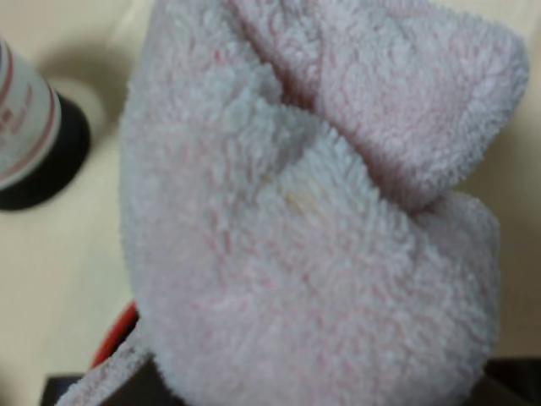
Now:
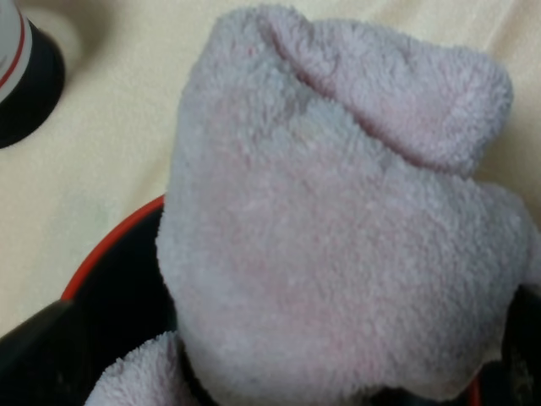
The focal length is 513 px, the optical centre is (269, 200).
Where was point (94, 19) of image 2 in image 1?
[116, 86]
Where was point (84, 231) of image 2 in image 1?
[108, 287]
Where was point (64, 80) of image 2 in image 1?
[89, 144]
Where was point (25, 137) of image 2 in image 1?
[53, 198]
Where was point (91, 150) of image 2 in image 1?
[114, 209]
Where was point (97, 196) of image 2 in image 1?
[120, 253]
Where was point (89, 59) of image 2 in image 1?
[111, 124]
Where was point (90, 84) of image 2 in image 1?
[112, 147]
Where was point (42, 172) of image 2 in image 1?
[69, 231]
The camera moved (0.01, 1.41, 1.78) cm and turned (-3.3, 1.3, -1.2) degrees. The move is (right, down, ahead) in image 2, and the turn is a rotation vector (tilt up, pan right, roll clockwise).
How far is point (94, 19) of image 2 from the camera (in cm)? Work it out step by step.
In image 1: (116, 86)
Lens distortion: small
With the camera's turn undone = (116, 86) rotated by (3.3, -1.3, 1.2) degrees = (104, 50)
Shift in y = 50 - 19 = 31 px
Pixels from centre = 50 - 200 = -150 px
Depth = (focal length * move down - pixels from centre * move ahead) / shift = (513 * 1.41 - (-150) * 1.78) / 31 = (723.33 - (-267)) / 31 = 990.33 / 31 = 31.9 cm
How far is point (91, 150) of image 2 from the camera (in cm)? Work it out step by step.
In image 1: (114, 209)
Lens distortion: small
With the camera's turn undone = (114, 209) rotated by (3.3, -1.3, 1.2) degrees = (101, 176)
Shift in y = 176 - 150 = 26 px
Pixels from centre = 176 - 200 = -24 px
Depth = (focal length * move down - pixels from centre * move ahead) / shift = (513 * 1.41 - (-24) * 1.78) / 26 = (723.33 - (-42.72)) / 26 = 766.05 / 26 = 29.5 cm
